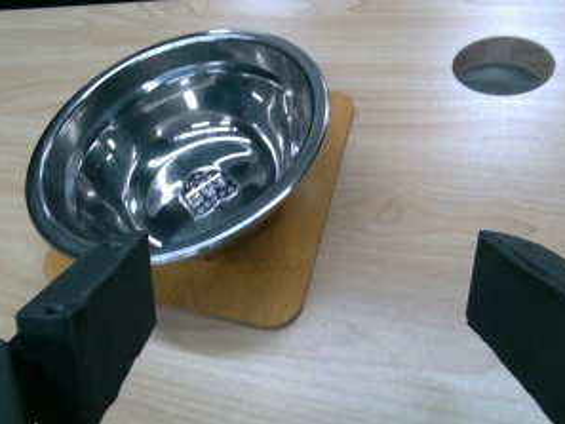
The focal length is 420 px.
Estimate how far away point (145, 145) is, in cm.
22.0
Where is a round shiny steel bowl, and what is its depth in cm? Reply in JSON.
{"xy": [175, 151], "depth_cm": 22.0}
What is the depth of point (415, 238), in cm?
18.0
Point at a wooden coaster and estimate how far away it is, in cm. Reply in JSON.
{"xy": [242, 284], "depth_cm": 18.2}
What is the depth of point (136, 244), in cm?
8.7
